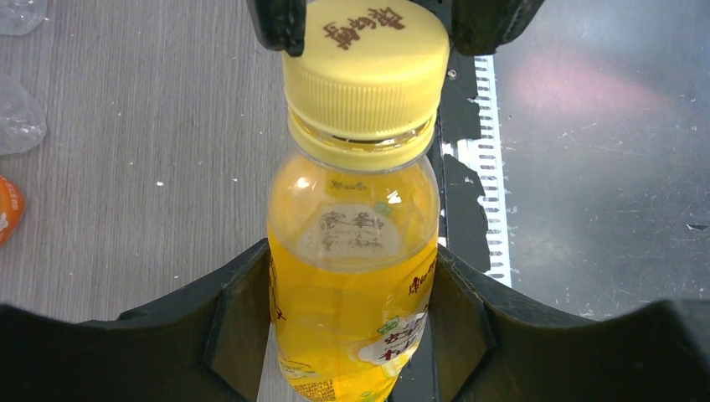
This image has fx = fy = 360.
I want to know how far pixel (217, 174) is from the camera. 12.6 in
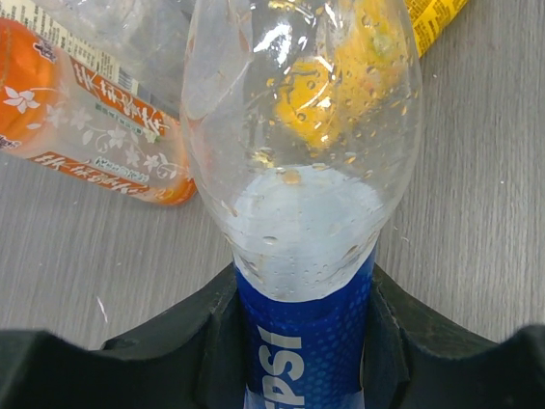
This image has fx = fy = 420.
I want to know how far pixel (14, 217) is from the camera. 17.9 in
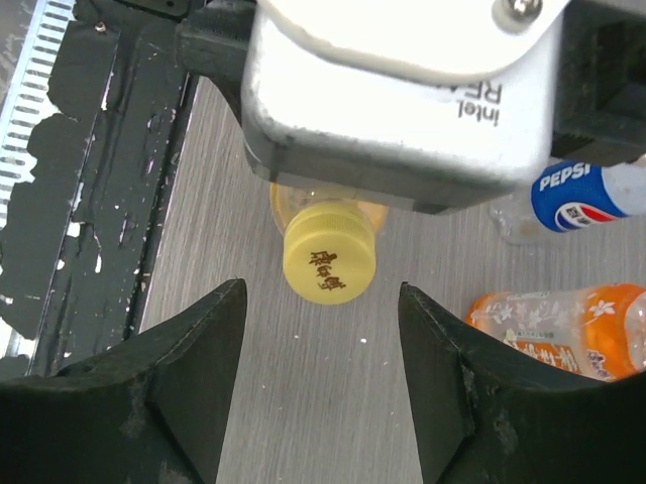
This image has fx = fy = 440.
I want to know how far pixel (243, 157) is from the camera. 15.5 in
